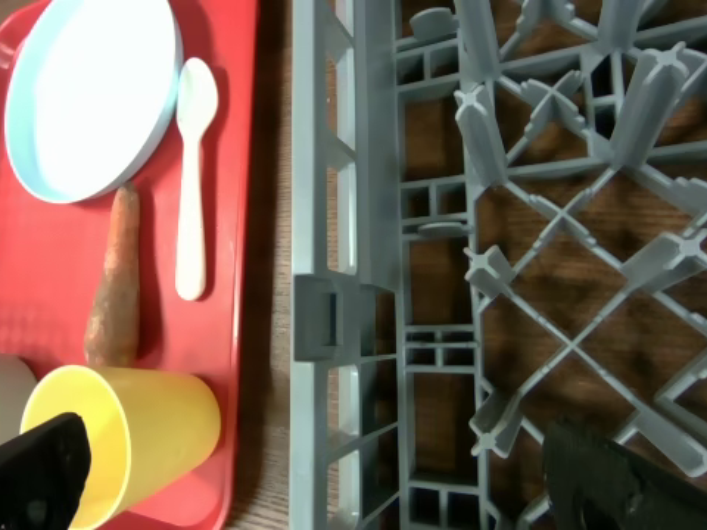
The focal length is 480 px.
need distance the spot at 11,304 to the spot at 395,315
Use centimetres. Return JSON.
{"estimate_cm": 33.3}
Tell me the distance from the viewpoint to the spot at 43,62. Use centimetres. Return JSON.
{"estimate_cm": 38.0}
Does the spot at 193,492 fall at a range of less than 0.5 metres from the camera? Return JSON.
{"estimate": true}
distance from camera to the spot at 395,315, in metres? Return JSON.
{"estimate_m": 0.235}
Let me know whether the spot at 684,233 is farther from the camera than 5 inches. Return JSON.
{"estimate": true}
